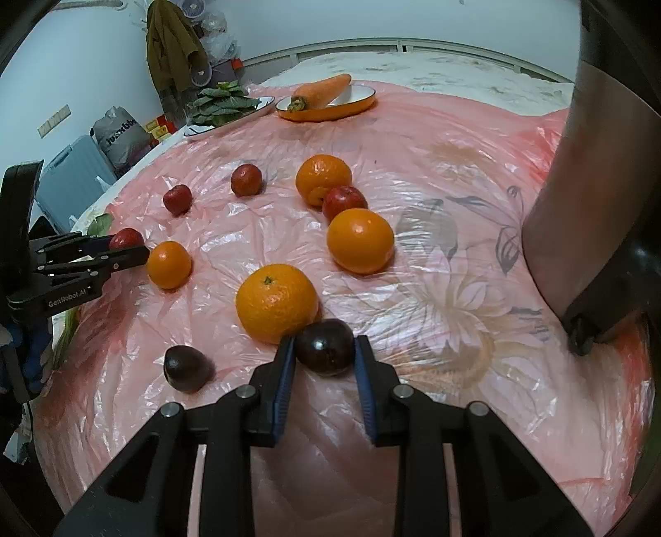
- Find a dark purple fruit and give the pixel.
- (325, 346)
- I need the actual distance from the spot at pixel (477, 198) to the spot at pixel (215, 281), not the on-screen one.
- Roughly 21.7 centimeters in a straight line.
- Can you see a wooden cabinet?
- No.
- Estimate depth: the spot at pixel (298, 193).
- It's 21.5 centimeters away.
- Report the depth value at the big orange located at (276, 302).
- I'd say 12.1 centimeters.
